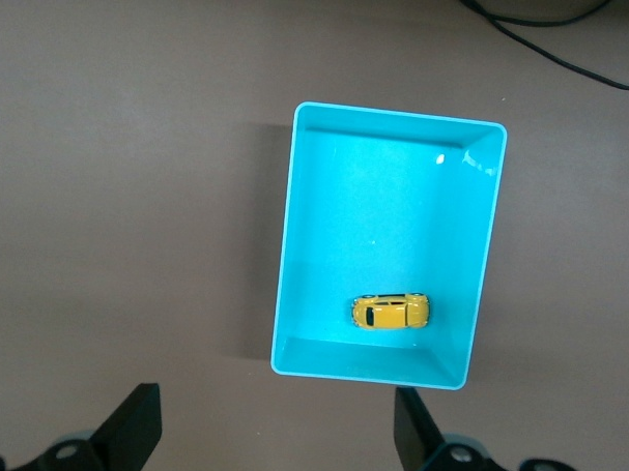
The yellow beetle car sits 404 mm from the gripper's fingertips.
